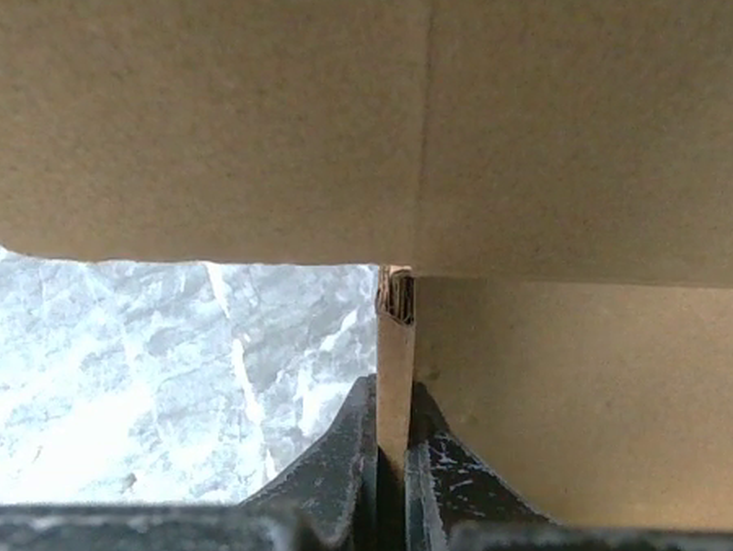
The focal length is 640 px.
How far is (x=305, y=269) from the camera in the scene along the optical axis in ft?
0.788

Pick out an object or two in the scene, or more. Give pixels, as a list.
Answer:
- box (616,90)

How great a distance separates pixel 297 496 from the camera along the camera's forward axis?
8.3cm

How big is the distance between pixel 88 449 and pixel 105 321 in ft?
0.148

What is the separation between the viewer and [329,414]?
0.715ft

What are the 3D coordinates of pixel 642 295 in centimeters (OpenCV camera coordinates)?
(6.8, 0.5, 15.4)

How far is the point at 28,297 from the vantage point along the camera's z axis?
0.773 ft

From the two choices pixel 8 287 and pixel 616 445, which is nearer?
pixel 616 445

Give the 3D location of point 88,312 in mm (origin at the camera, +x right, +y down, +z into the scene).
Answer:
(-99, 13, 233)

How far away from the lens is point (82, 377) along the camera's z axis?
224 mm

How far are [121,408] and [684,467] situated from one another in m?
0.179

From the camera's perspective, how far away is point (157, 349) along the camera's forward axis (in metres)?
0.228

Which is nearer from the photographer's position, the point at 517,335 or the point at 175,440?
the point at 517,335

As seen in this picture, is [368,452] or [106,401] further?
[106,401]

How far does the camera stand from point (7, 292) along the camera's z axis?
23.6 centimetres

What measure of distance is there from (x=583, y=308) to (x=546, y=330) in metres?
0.011

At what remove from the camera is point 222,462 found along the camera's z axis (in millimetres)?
212

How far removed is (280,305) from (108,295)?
6.3 centimetres
